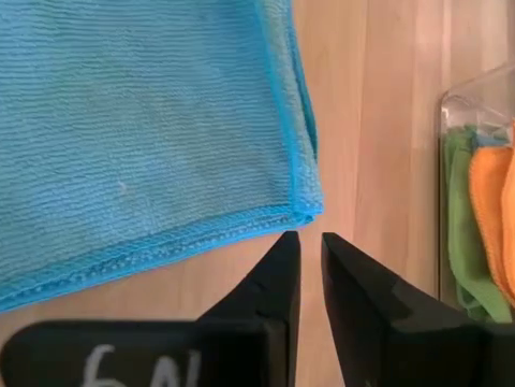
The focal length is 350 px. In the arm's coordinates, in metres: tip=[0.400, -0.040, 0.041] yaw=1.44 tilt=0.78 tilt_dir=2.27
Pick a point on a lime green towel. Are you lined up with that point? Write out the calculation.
Lime green towel: pixel (460, 237)
Where the gripper would land if lowered vertically: (229, 255)
Error right in the picture ≈ 0.167 m
Error up in the picture ≈ 0.014 m
Picture right, in the arm's axes = (cos(yaw), sin(yaw)) = (cos(1.44), sin(1.44)) = (0.130, 0.991)
Picture up, in the arm's axes = (-sin(yaw), cos(yaw)) = (-0.991, 0.130)
Move = error right × picture right + error up × picture up = 0.167 × (0.130, 0.991) + 0.014 × (-0.991, 0.130) = (0.008, 0.167) m
Goal = tip + move = (0.400, -0.040) + (0.008, 0.167) = (0.408, 0.127) m
Distance to move = √(0.008² + 0.167²) = 0.167 m
Lined up (within 0.02 m)? 0.167 ≥ 0.02, so no
